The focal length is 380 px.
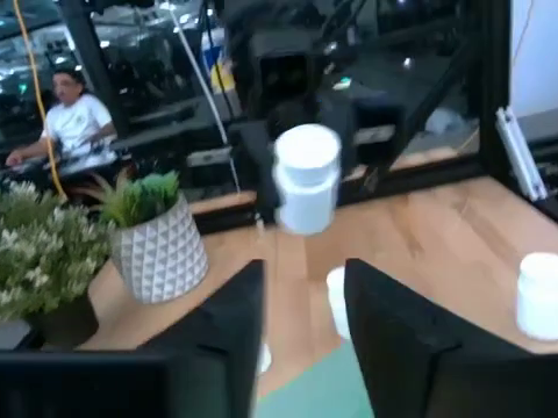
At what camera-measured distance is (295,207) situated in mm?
242

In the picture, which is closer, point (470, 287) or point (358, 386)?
point (358, 386)

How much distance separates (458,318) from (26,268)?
0.448 m

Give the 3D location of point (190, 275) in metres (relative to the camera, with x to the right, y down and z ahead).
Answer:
(-0.129, 0.097, 0.541)

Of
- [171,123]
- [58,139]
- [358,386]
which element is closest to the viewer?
[358,386]

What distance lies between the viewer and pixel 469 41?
0.554 m

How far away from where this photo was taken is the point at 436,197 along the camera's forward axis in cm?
62.1

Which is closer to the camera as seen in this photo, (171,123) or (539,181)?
(539,181)

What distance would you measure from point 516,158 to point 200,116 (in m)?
0.751

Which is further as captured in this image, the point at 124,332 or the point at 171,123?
the point at 171,123

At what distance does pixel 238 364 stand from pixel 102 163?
1.858 meters

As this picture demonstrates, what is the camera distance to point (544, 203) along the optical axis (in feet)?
1.724

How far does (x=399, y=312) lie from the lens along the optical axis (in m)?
0.074

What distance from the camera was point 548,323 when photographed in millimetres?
332

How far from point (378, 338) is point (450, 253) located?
0.444m

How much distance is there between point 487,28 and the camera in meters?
0.538

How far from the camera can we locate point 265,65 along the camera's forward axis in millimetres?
291

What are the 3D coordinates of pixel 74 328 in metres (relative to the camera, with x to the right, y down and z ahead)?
(-0.264, 0.154, 0.475)

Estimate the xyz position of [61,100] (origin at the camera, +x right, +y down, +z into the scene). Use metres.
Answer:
(-1.453, -0.723, 2.458)

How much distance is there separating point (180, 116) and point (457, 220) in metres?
0.787

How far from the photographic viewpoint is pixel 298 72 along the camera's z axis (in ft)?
0.987

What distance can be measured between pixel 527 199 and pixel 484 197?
2.19 inches

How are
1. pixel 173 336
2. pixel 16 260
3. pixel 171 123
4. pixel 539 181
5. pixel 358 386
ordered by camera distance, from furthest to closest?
pixel 171 123 > pixel 539 181 > pixel 16 260 > pixel 358 386 > pixel 173 336
